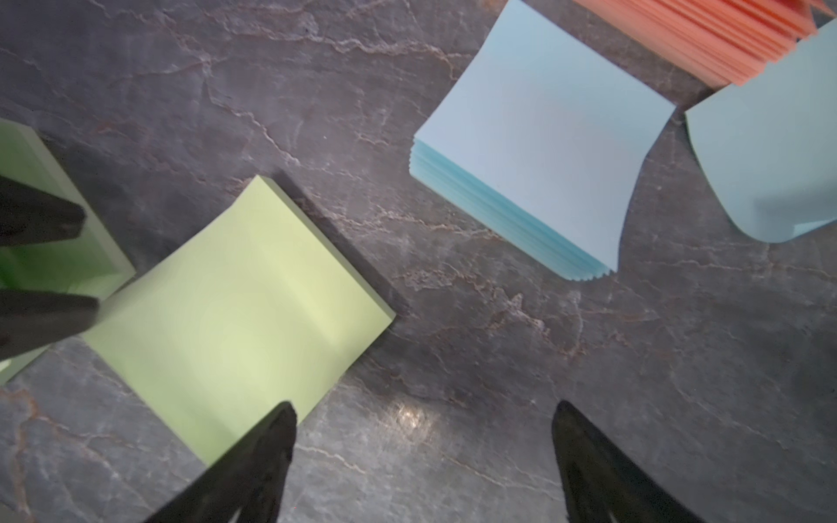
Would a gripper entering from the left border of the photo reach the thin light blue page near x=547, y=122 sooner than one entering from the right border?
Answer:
no
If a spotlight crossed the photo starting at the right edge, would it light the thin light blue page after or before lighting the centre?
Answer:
before
